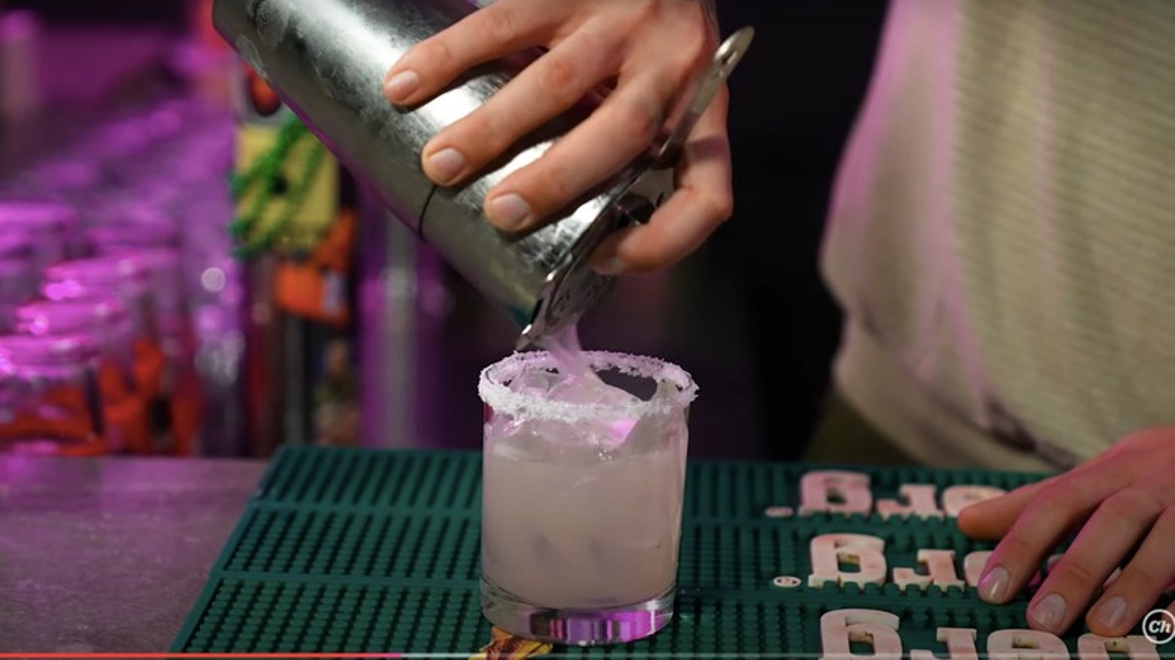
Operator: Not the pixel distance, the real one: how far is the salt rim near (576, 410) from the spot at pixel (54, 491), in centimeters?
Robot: 34.8cm
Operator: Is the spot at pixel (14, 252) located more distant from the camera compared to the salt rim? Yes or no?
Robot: yes
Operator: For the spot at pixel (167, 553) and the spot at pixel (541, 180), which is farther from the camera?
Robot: the spot at pixel (167, 553)
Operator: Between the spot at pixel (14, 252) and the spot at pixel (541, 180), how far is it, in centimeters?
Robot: 50.9cm
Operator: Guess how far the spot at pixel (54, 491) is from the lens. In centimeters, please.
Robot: 115.9cm
